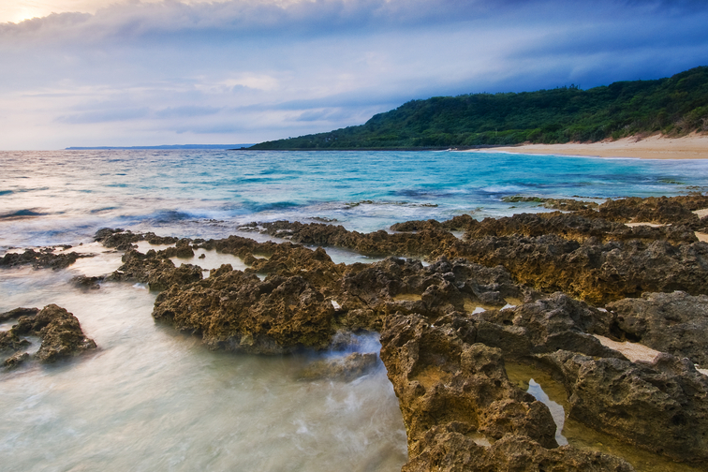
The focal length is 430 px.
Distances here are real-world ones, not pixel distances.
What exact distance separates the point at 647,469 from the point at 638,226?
24.2 ft

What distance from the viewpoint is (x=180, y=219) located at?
1598 centimetres

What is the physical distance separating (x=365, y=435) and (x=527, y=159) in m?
53.6

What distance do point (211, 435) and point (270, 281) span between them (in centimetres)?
214

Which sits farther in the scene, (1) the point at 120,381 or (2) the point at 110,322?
(2) the point at 110,322

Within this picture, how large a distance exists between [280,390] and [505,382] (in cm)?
228

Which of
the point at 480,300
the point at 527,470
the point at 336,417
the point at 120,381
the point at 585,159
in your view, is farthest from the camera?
the point at 585,159

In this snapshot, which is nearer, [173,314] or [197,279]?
[173,314]

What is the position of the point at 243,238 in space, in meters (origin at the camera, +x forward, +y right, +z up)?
(10.31, -2.68, -0.04)

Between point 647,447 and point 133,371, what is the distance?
5.03m

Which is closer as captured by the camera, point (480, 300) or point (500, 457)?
point (500, 457)

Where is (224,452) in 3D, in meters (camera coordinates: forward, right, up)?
(3.78, -1.13, -1.86)

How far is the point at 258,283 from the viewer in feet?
18.9

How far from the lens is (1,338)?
5.60 m

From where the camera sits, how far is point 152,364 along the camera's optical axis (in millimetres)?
5186

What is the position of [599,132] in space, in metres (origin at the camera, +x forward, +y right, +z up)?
(66.36, 37.43, 15.93)

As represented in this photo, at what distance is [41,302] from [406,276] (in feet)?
20.5

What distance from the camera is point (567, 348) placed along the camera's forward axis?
13.9 ft

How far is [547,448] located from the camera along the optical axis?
2.94 metres

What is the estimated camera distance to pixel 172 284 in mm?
7205

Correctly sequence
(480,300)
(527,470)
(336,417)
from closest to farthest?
(527,470) → (336,417) → (480,300)

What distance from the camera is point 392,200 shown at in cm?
1988

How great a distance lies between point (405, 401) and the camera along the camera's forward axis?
3.73 meters
